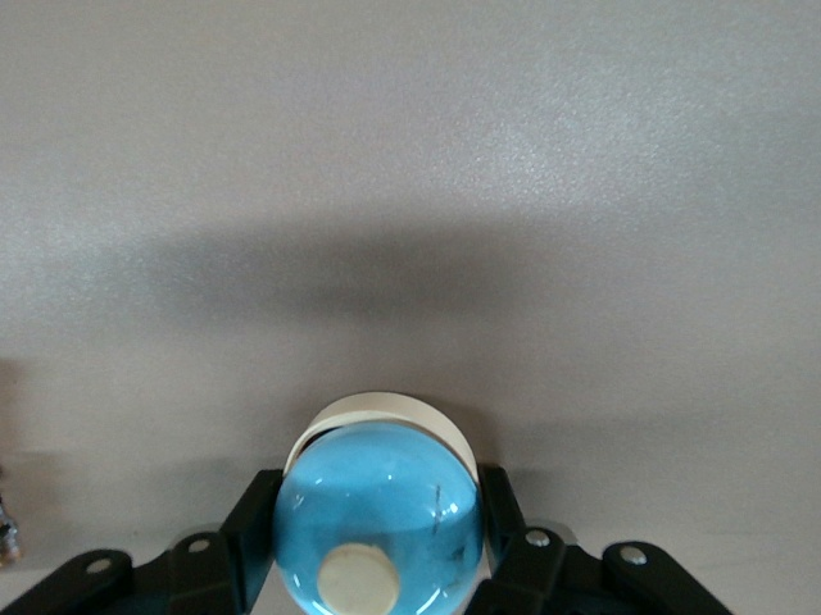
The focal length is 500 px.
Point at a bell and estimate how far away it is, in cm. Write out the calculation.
Location: (379, 511)
Edge pixels: (276, 503), (481, 503)
Size in pixels = 481 - 276 = 205 px
Actual size ≈ 5.4 cm
Depth = focal length * actual size / size in pixels = 500 * 5.4 / 205 = 13.2 cm
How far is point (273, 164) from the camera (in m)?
0.143
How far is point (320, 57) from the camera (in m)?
0.136
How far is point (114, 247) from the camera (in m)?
0.152
